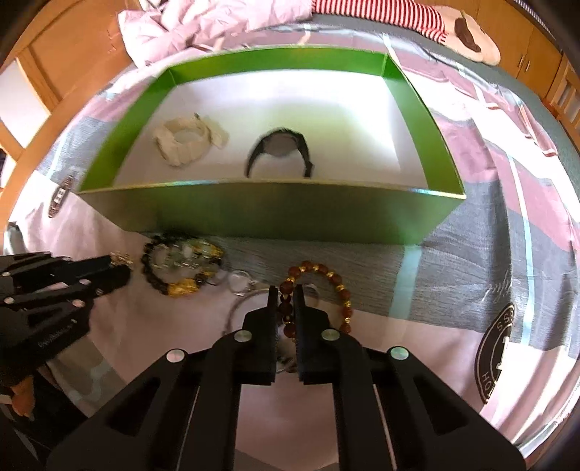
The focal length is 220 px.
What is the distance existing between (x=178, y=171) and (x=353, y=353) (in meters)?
0.219

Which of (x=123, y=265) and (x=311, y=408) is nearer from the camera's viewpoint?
(x=311, y=408)

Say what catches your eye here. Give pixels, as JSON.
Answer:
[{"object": "reddish-brown beaded bracelet", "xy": [337, 283]}]

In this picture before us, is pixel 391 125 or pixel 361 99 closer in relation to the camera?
pixel 391 125

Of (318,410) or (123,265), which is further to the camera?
(123,265)

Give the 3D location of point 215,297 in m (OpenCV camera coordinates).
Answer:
(-0.052, 0.044, 0.152)

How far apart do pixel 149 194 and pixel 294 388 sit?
6.06 inches

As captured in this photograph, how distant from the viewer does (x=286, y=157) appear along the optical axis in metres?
0.198

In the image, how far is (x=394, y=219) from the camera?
12.2 centimetres

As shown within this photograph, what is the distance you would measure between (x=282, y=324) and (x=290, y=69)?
261 mm

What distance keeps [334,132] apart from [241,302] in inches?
7.22

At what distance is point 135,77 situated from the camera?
305mm

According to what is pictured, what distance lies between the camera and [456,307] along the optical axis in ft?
0.436

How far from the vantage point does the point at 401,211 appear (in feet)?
0.369

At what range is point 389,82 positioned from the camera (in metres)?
0.183

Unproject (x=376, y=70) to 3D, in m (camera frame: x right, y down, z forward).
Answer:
(0.104, -0.193, 0.191)

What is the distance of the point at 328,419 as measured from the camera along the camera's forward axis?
0.112 meters

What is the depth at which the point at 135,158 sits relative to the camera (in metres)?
0.186
